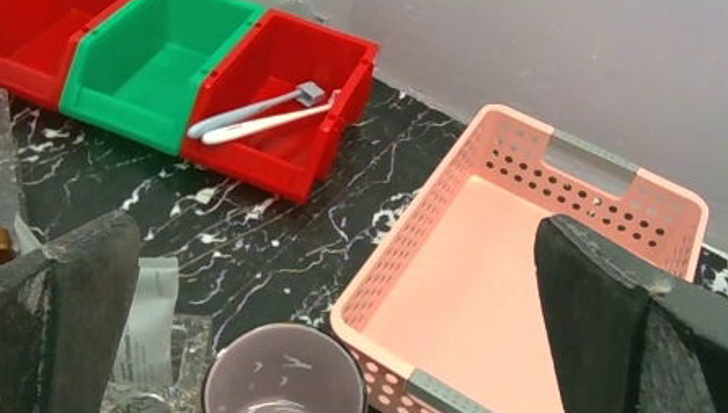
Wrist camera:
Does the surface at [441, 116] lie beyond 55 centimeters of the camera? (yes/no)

yes

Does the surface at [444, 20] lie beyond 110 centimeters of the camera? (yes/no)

no

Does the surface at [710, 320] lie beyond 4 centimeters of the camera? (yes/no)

yes

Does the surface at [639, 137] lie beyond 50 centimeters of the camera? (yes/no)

yes

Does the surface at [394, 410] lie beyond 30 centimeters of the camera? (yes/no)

yes

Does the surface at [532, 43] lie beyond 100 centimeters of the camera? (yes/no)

no

